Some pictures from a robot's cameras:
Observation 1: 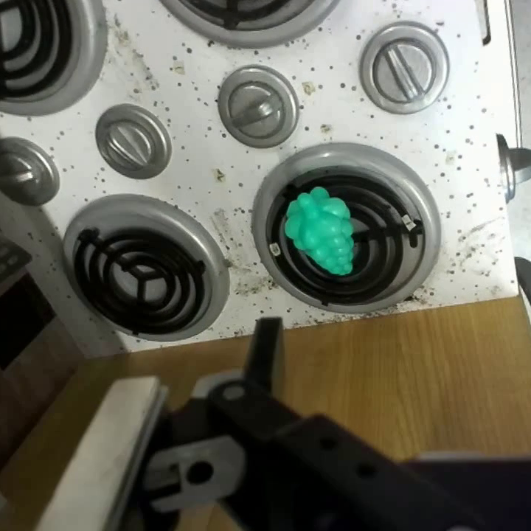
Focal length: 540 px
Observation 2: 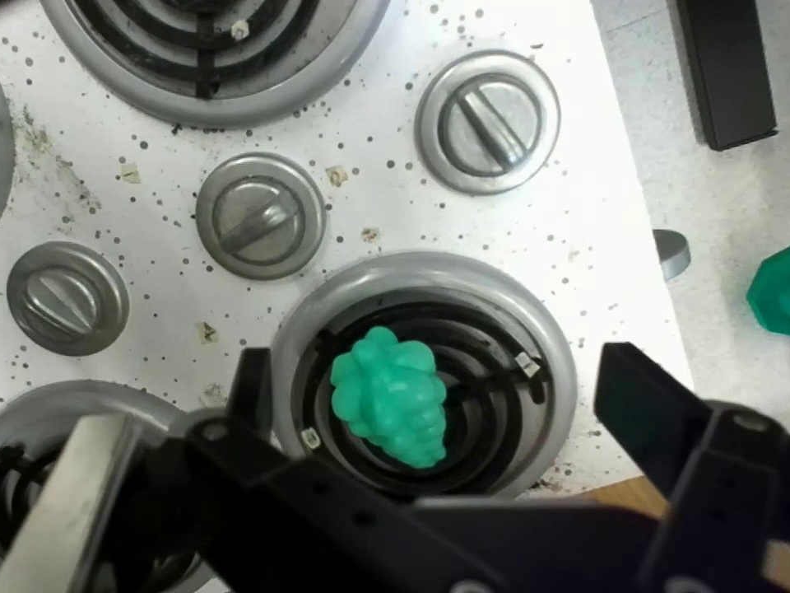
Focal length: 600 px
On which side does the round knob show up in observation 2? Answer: Left
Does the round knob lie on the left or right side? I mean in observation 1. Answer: Right
